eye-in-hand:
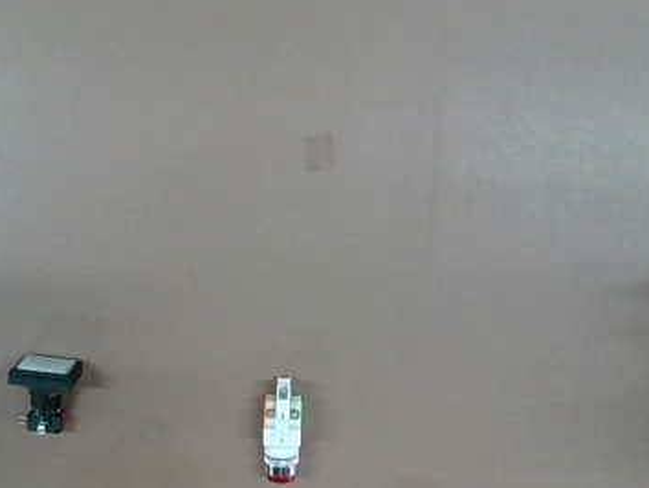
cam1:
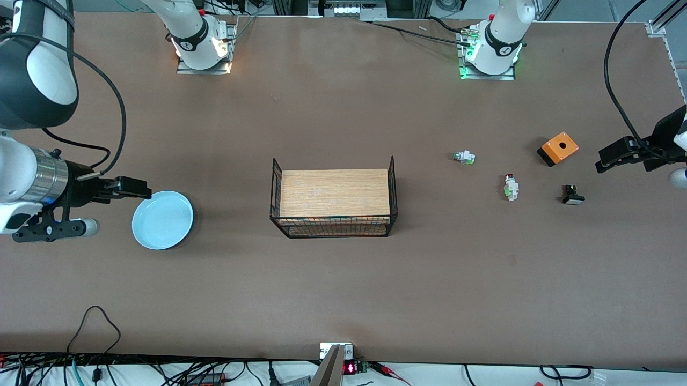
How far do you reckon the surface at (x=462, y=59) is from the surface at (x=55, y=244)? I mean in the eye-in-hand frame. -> 14.2 inches.
